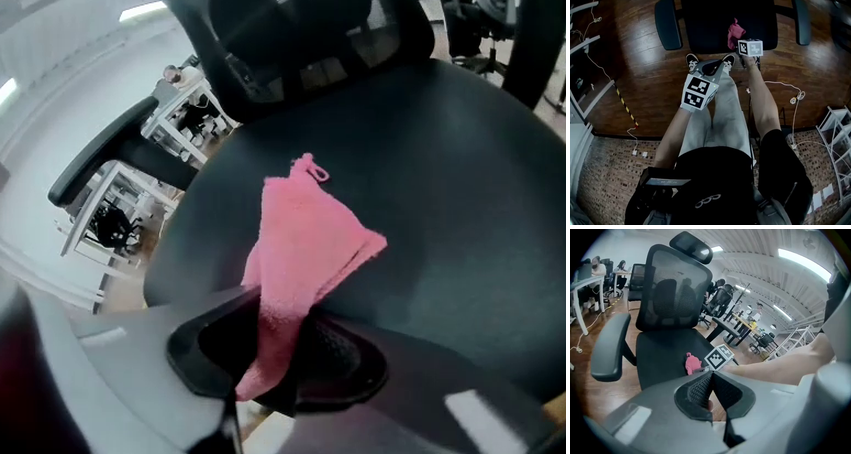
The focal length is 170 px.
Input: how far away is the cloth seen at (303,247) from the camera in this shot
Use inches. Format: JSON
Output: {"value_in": 3.5}
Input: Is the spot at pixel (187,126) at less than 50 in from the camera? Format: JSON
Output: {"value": false}
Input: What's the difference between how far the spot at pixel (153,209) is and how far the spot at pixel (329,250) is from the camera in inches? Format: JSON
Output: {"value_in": 77.6}
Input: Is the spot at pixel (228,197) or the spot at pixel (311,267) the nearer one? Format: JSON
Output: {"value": "spot at pixel (311,267)"}
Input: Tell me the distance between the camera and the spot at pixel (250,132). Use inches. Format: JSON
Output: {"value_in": 11.9}
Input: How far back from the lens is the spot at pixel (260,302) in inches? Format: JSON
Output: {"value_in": 3.6}
